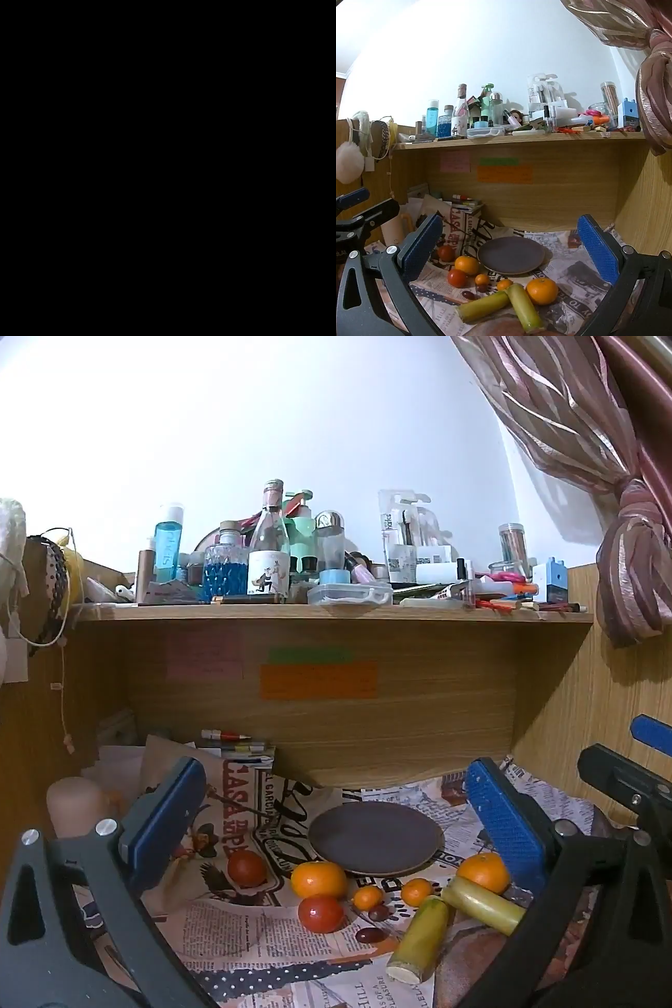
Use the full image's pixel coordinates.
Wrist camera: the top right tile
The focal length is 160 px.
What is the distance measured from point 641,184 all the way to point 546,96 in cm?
37.7

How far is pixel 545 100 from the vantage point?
457 millimetres

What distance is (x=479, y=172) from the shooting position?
0.587 metres

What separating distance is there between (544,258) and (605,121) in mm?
394

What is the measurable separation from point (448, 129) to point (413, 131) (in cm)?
26.3

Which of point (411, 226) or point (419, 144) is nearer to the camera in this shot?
point (419, 144)

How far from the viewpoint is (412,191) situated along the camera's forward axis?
0.562m

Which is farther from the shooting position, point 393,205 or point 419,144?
point 419,144

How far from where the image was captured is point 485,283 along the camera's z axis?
28.5 centimetres

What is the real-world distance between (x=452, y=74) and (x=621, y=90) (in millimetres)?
705

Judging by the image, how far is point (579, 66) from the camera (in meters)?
0.456

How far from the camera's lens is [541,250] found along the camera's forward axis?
40.9 cm

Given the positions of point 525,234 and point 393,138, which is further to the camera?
point 525,234

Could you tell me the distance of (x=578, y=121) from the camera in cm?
32.8

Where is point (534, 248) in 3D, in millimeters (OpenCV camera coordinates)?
(89, 242, 429)

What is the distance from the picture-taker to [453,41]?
59.3 cm

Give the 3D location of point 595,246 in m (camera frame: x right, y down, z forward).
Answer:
(0.055, 0.047, 0.076)

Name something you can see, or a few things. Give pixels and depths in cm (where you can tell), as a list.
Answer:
- plate (511,254): 41.4 cm
- side wall (669,233)
